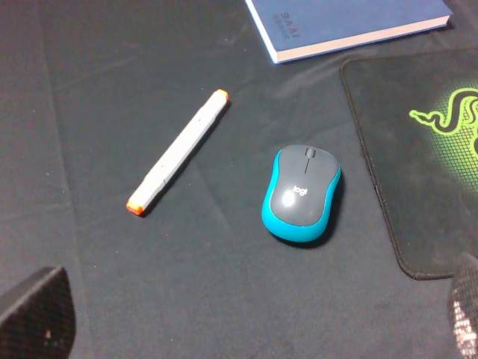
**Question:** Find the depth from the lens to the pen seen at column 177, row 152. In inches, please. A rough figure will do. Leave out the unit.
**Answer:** 16

